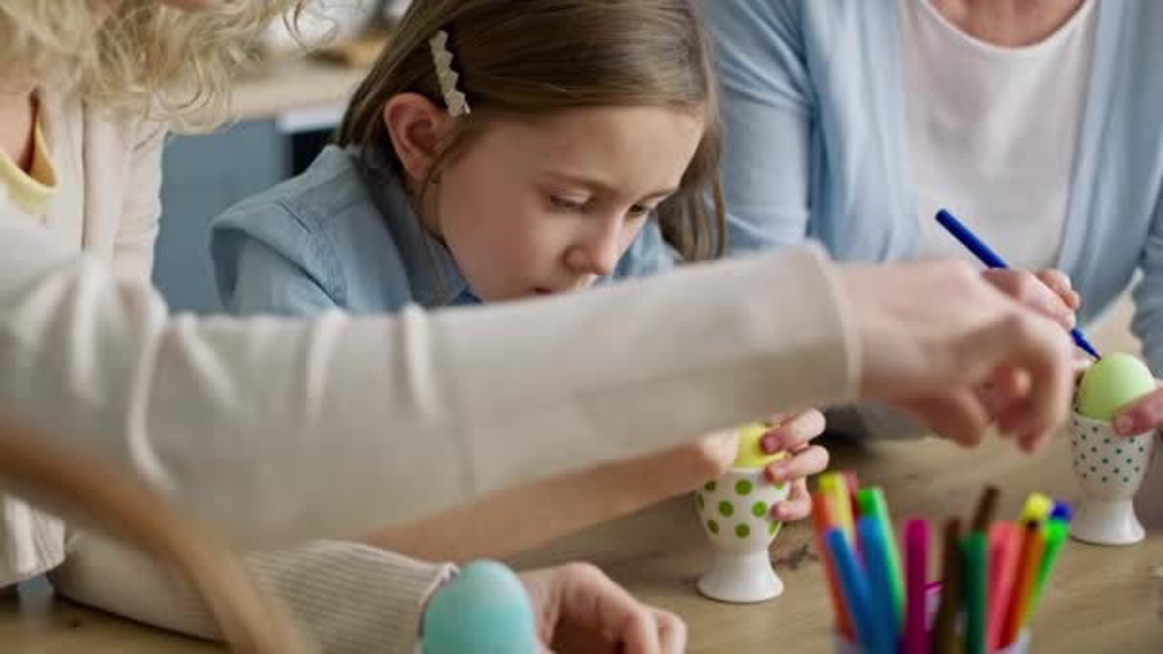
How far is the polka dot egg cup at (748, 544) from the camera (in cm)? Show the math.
Opposite edges: (742, 468), (742, 603)
Real span parallel to the image plane ~ 6.9 cm
Apparent span = 603 - 468 = 135 px
Focal length ~ 3000 px
Distance = focal length * real span / apparent span = 3000 * 6.9 / 135 = 153.3 cm
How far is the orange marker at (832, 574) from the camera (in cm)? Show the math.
Opposite edges: (818, 490), (844, 640)
Real span parallel to the image plane ~ 6.4 cm
Apparent span = sqrt((844 - 818)**2 + (640 - 490)**2) = 152 px
Distance = focal length * real span / apparent span = 3000 * 6.4 / 152 = 126.3 cm
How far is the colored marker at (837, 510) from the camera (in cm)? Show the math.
Opposite edges: (841, 472), (850, 539)
Real span parallel to the image plane ~ 2.9 cm
Apparent span = sqrt((850 - 841)**2 + (539 - 472)**2) = 68 px
Distance = focal length * real span / apparent span = 3000 * 2.9 / 68 = 127.9 cm
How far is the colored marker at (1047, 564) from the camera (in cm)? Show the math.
Opposite edges: (1053, 516), (1024, 626)
Real span parallel to the image plane ~ 4.8 cm
Apparent span = sqrt((1053 - 1024)**2 + (626 - 516)**2) = 114 px
Distance = focal length * real span / apparent span = 3000 * 4.8 / 114 = 126.3 cm
